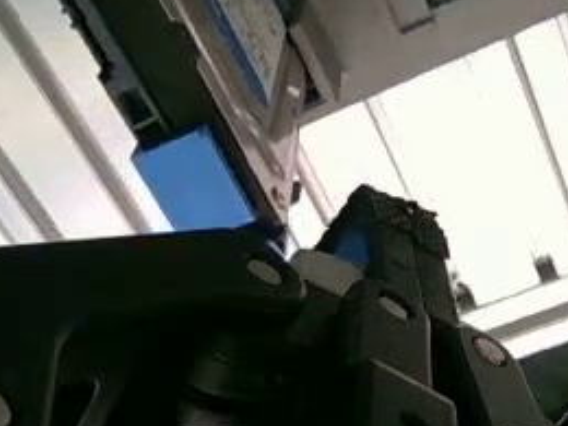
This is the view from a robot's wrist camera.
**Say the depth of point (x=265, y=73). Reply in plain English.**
Close to 0.255m.

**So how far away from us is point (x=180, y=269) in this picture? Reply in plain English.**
It's about 0.105m away.

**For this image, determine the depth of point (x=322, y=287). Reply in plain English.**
Depth: 0.127m.

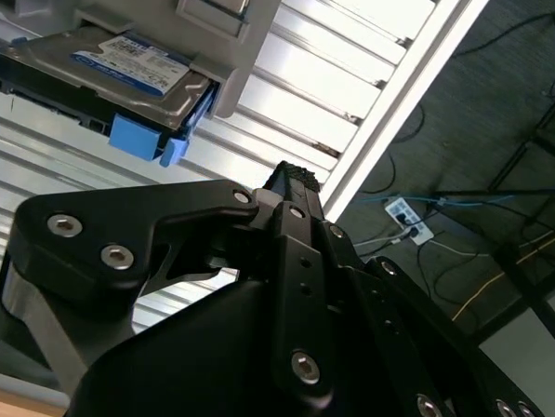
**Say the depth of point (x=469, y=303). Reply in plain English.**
Close to 1.631m.

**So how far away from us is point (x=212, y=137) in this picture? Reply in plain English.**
It's about 0.376m away.

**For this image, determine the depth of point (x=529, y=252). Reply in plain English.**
Depth: 1.431m.

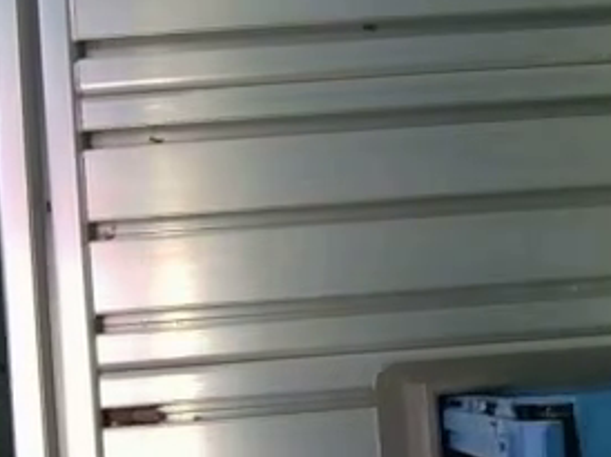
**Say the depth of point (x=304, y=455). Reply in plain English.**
Close to 0.368m.

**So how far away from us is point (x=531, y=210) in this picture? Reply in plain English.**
It's about 0.389m away.

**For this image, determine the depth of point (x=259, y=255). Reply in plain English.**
Depth: 0.383m.

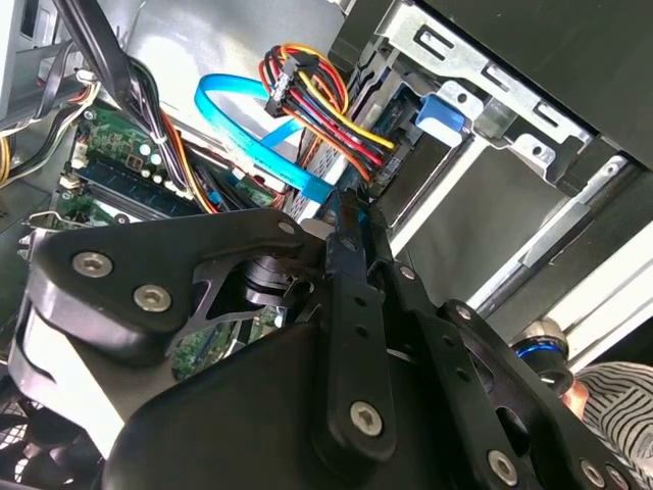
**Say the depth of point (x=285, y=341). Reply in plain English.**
Close to 0.080m.

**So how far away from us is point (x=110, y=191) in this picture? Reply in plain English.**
It's about 0.283m away.

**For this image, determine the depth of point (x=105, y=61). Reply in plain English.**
Depth: 0.169m.

